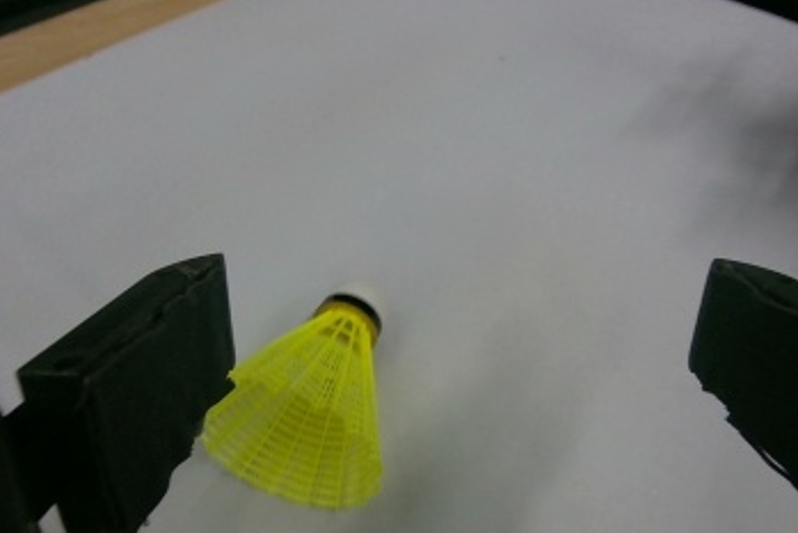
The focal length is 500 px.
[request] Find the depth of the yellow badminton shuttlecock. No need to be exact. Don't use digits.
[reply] nineteen centimetres
